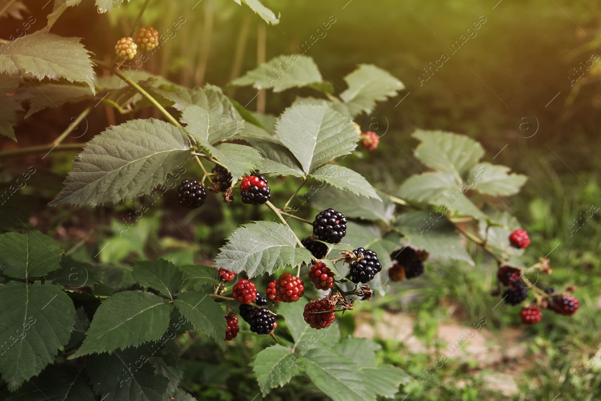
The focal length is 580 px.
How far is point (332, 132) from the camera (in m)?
0.40
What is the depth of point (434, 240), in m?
0.48
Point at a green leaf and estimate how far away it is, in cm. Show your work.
Pixel: (125, 163)
Edges: (49, 204), (184, 133)
Span in pixels = sqrt((184 - 49)^2 + (204 - 133)^2) = 153 px
Real span ≈ 8.8 cm
Depth = focal length * real span / span in pixels = 580 * 8.8 / 153 = 33.4 cm
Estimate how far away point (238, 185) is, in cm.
33.7
